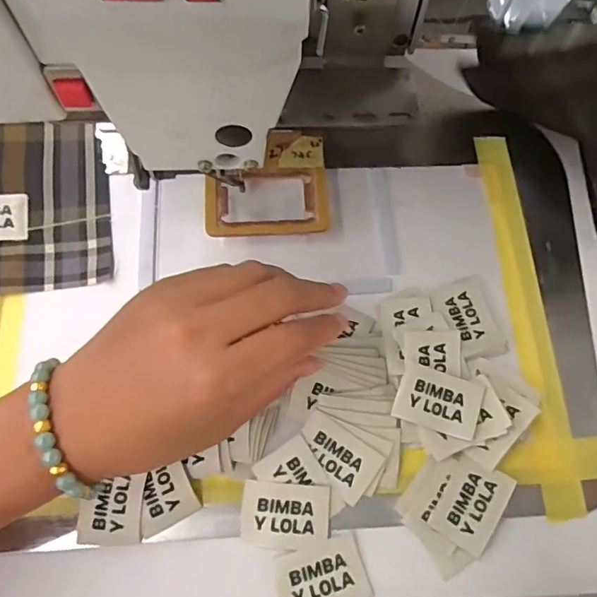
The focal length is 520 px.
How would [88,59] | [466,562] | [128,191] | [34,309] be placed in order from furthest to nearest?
1. [128,191]
2. [34,309]
3. [466,562]
4. [88,59]

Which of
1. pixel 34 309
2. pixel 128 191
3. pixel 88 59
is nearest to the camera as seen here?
pixel 88 59

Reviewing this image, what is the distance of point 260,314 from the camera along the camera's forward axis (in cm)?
22.3

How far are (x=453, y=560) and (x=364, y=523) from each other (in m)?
0.052

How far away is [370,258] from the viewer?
0.348 m

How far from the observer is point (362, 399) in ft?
0.995

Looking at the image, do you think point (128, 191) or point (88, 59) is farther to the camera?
point (128, 191)

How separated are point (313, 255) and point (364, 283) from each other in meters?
0.039

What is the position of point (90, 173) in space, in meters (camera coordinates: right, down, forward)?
(-0.147, -0.089, 0.369)

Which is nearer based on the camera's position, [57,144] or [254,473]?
[254,473]

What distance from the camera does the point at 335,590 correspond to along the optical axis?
27.8 centimetres

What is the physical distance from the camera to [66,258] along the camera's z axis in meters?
0.346

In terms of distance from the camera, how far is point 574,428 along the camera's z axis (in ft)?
1.025

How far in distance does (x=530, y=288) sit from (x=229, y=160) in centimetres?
21.6

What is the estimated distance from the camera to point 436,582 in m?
0.282

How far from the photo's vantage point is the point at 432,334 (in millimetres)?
320

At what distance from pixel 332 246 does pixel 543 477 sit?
19.3cm

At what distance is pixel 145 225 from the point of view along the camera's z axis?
1.171ft

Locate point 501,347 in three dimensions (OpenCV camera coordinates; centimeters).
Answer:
(13.0, 3.1, 32.6)

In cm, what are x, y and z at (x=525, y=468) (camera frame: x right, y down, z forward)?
(13.5, 10.1, 30.4)

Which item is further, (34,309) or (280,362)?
(34,309)

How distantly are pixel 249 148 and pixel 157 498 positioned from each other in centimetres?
19.5

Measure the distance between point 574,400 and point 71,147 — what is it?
0.384 metres
